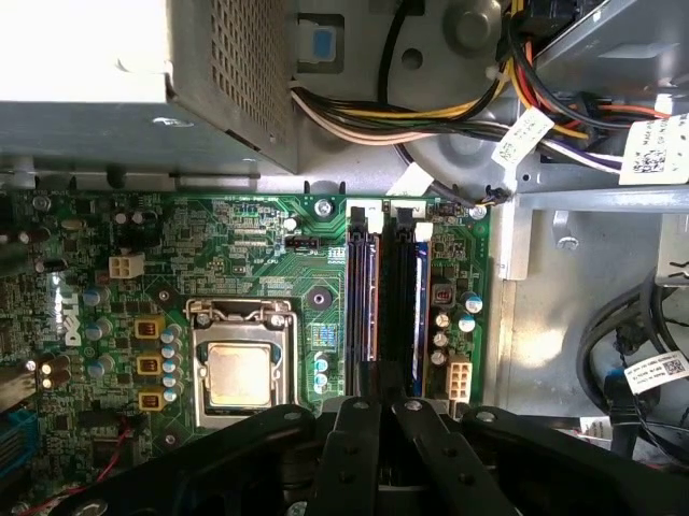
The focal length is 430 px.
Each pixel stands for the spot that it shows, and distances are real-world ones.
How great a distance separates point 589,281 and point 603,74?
4.23 inches

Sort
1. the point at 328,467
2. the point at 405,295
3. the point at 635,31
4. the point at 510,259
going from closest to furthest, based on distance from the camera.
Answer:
the point at 328,467 < the point at 635,31 < the point at 405,295 < the point at 510,259

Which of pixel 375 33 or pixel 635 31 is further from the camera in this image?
pixel 375 33

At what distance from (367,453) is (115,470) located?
0.187 metres

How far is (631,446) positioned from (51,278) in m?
0.283

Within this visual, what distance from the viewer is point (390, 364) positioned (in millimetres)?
152

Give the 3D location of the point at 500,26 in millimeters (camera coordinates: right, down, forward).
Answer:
(73, -112, 199)

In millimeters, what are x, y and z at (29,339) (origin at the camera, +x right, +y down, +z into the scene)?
(-157, 38, 209)

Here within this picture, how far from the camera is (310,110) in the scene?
18.1cm

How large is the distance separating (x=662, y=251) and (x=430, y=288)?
0.300ft

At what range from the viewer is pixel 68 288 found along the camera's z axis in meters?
0.206

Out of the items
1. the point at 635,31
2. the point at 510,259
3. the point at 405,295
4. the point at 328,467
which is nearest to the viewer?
the point at 328,467

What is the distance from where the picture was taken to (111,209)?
0.199m

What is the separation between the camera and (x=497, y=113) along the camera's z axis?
19.9 cm

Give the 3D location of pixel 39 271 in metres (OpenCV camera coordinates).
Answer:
(-0.140, 0.004, 0.192)

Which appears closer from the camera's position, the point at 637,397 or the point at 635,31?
the point at 635,31

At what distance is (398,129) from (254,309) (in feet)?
0.353

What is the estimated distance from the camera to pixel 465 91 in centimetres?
20.1

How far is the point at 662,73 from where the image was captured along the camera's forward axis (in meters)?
0.159

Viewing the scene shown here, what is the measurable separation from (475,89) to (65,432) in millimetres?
267

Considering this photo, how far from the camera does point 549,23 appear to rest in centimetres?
13.3

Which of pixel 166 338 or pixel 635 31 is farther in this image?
pixel 166 338

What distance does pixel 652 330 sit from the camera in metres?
0.196
